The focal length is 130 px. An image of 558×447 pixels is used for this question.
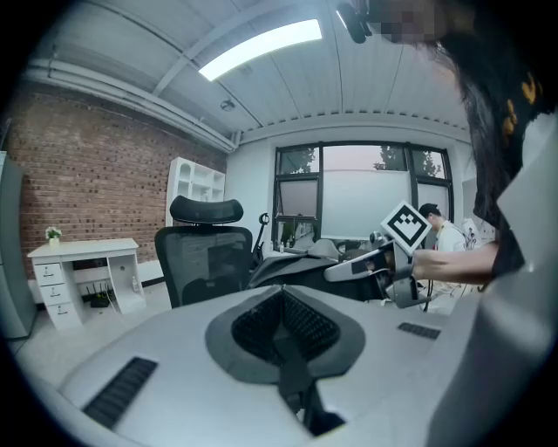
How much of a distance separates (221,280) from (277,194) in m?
2.153

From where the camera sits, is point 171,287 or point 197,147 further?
point 197,147

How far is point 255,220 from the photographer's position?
2430 millimetres

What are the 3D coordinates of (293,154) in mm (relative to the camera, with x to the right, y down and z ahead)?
(279, -1381, 2478)

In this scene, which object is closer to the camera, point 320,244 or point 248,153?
point 320,244

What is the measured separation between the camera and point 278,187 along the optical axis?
2.577 m

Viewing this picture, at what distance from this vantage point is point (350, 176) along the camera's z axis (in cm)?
208.6

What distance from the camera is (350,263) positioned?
0.624 feet

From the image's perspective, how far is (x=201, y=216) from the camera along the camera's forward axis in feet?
1.939

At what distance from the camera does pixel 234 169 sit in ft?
8.605

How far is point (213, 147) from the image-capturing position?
2333 mm

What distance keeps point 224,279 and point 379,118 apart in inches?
113.71

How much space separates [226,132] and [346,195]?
106.79 inches

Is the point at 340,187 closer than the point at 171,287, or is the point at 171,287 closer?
the point at 171,287

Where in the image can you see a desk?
[83,254]

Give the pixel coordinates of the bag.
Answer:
[293,266]

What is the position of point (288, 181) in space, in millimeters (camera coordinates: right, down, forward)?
(169, -810, 2511)

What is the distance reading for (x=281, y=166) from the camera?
257.8cm

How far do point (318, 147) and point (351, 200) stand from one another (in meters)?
1.156
